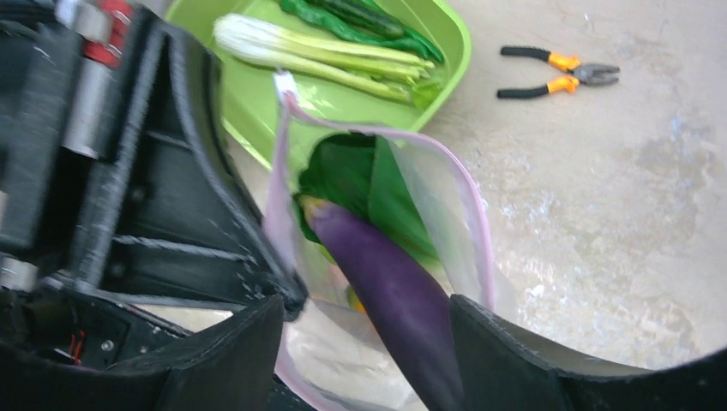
end effector lateral offset to the bag at (417, 217):
0.030 m to the right
the bag at (417, 217) depth estimate:
0.208 m
axial distance tip to the purple eggplant at (402, 295):
0.020 m
the purple eggplant at (402, 295) horizontal side vs hand:
right
